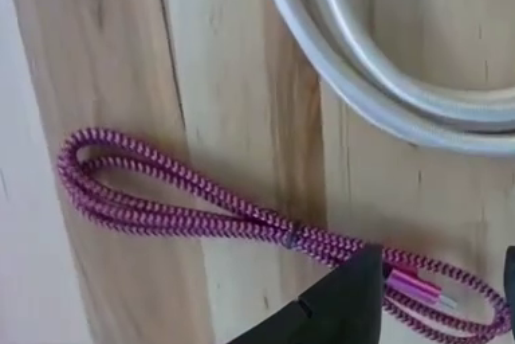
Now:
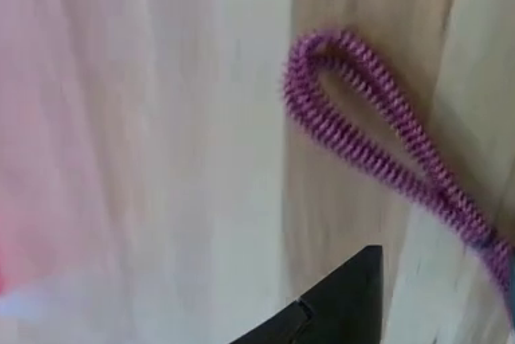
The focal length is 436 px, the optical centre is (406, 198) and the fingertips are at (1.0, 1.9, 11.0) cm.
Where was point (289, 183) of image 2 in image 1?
[84, 274]
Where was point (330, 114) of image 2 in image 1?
[116, 200]
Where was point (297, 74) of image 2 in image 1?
[69, 178]
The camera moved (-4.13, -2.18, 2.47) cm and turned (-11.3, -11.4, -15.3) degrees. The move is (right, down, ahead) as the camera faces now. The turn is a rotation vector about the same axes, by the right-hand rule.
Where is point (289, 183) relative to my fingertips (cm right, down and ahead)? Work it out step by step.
Same point in image 1: (84, 274)
Lens distortion: small
With the camera's turn undone = (84, 274) rotated by (11.3, 11.4, 15.3) degrees = (204, 117)
Shift in x = 204 − 289 = -85 px
Pixels from centre = 204 − 406 = -202 px
Depth = (focal length × move right − pixels from centre × move ahead) / shift = (436 × (-4.13) − (-202) × 2.47) / (-85) = (-1800.68 − (-498.94)) / (-85) = -1301.74 / (-85) = 15.3 cm
Right of the camera = (x − centre x) × depth / focal length = (289 − 406) × 15.3 / 436 = -4.1 cm
Down from the camera = (y − centre y) × depth / focal length = (183 − 198) × 15.3 / 436 = -0.5 cm
From the fingertips = (right, down, depth) − fingertips = (-4.1, -0.5, 15.3) − (1.0, 1.9, 11.0) = (-5.1, -2.4, 4.3) cm
Between the fingers? no
